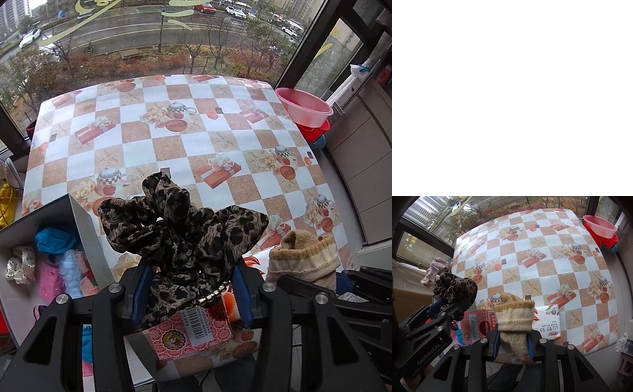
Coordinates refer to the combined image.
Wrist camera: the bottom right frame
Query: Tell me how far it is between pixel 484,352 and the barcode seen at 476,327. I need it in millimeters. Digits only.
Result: 120
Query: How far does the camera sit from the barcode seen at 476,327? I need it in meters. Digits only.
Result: 0.174
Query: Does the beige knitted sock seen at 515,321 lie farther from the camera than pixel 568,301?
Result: Nope.
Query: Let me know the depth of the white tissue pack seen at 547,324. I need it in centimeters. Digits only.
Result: 21.7
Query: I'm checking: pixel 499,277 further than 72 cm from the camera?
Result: Nope.
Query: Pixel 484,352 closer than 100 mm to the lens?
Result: Yep.
